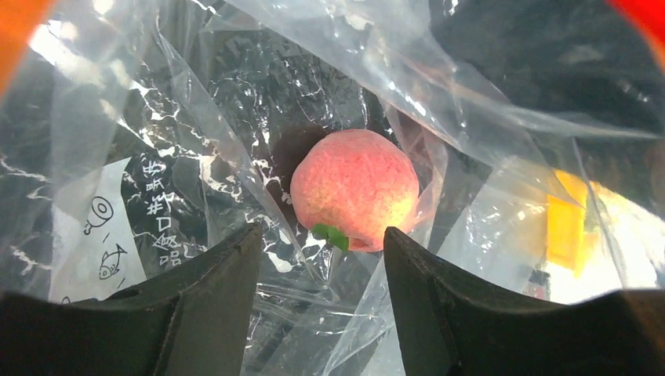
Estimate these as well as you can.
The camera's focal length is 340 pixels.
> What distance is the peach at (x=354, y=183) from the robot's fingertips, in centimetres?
4.2
